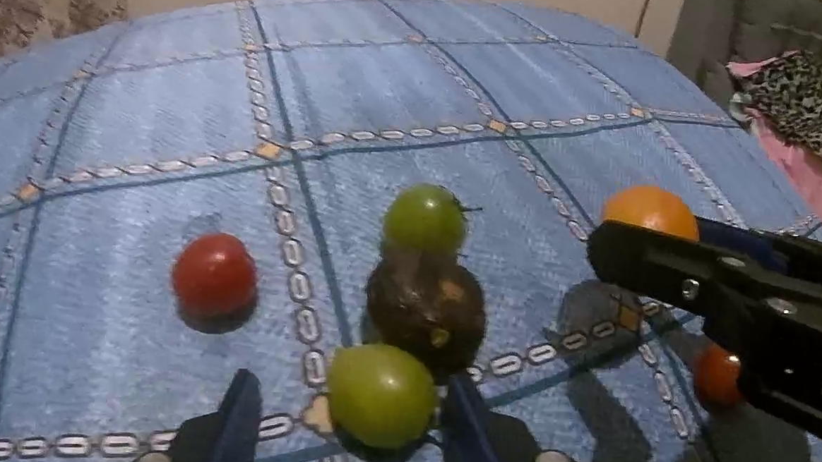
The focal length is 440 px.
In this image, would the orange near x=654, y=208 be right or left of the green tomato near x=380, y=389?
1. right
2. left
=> 1.
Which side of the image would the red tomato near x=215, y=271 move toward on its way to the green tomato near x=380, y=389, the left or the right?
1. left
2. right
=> 2.
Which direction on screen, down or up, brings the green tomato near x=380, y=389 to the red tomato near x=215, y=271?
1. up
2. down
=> 1.
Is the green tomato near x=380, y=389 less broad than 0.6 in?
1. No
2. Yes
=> 1.
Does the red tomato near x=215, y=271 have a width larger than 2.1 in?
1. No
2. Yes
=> 1.
